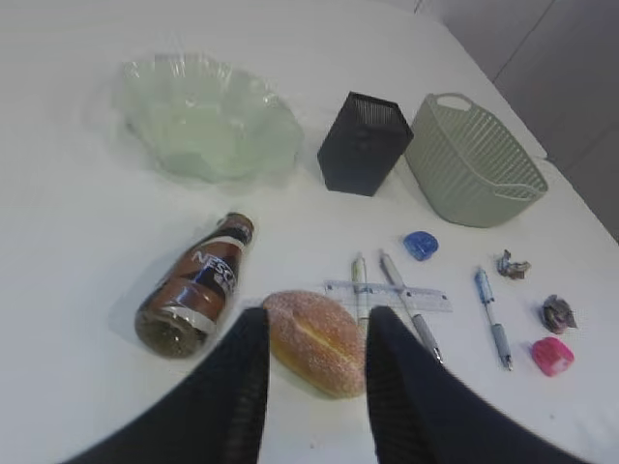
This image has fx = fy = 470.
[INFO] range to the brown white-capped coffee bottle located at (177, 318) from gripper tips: 10.2 inches
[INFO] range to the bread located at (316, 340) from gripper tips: 10.9 inches
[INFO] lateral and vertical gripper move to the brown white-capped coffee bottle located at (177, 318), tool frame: 4.1 inches to the left, 5.0 inches down
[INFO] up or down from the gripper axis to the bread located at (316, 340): down
